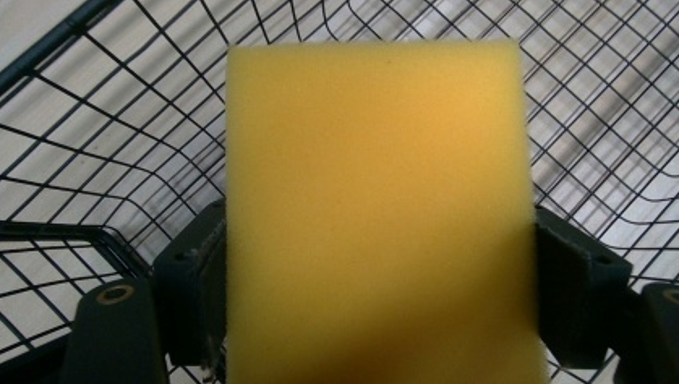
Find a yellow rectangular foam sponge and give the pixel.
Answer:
[378,217]

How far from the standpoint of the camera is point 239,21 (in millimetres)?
148

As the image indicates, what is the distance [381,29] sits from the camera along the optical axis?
5.87 inches

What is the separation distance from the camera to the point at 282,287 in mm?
75

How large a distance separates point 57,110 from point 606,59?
0.232 meters

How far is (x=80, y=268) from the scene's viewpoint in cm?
13.6

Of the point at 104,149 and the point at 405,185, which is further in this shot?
the point at 104,149

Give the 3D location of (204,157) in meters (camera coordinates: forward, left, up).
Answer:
(0.142, 0.054, 0.014)

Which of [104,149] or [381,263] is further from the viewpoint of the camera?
[104,149]

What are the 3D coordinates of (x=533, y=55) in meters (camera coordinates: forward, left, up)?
(0.148, -0.083, 0.058)

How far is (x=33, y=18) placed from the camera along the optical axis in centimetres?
14.9

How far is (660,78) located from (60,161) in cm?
25.2

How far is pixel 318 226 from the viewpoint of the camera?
0.249 feet

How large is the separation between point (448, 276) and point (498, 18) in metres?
0.127

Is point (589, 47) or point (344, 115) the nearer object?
point (344, 115)

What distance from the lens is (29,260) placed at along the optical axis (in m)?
0.136

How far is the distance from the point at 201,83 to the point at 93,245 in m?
0.075

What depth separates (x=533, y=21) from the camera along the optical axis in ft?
0.493
